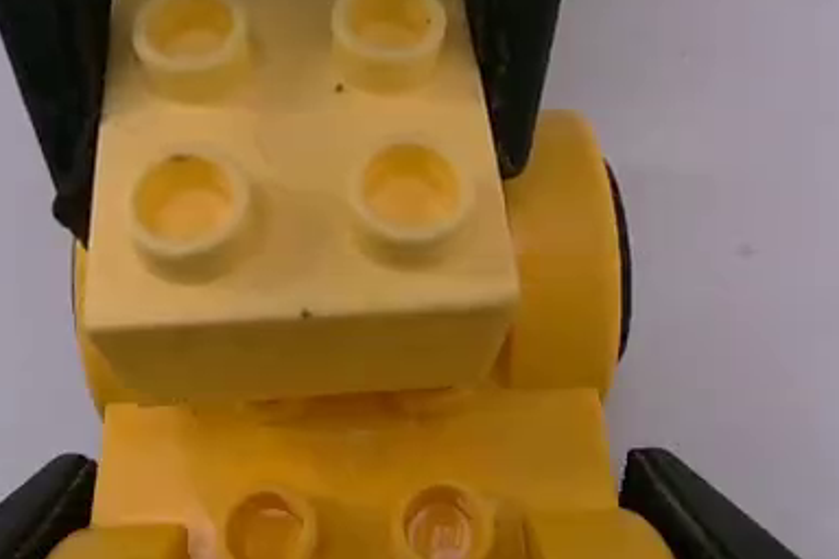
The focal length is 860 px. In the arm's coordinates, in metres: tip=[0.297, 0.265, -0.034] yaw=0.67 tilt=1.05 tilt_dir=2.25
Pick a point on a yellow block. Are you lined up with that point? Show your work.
Yellow block: pixel (300, 239)
Going straight down, the gripper lands at: (373, 503)
Offset right in the picture ≈ -0.005 m
Offset up in the picture ≈ 0.009 m
Picture right, in the arm's axes = (cos(yaw), sin(yaw)) = (cos(0.67), sin(0.67)) = (0.784, 0.621)
Picture up, in the arm's axes = (-sin(yaw), cos(yaw)) = (-0.621, 0.784)
Move = offset right × picture right + offset up × picture up = -0.005 × (0.784, 0.621) + 0.009 × (-0.621, 0.784) = (-0.010, 0.004) m
New position = tip + move = (0.297, 0.265) + (-0.010, 0.004) = (0.287, 0.269) m
Length of the move = √((-0.010)² + 0.004²) = 0.011 m
Lined up (within 0.02 m)? 0.011 < 0.02, so yes
